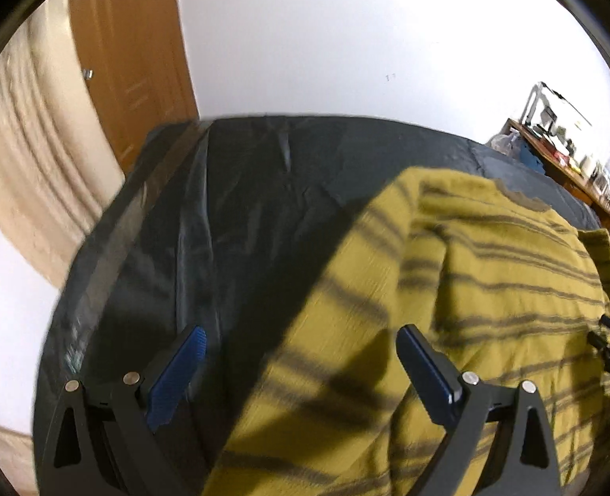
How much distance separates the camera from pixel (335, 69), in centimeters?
It's 121 centimeters away.
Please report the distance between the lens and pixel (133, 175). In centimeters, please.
It's 26 centimeters away.
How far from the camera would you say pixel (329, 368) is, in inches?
It's about 4 inches away.
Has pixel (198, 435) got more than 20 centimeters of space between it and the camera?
no
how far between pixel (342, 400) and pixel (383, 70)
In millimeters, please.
My estimate is 1640 millimeters.
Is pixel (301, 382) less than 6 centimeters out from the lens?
no
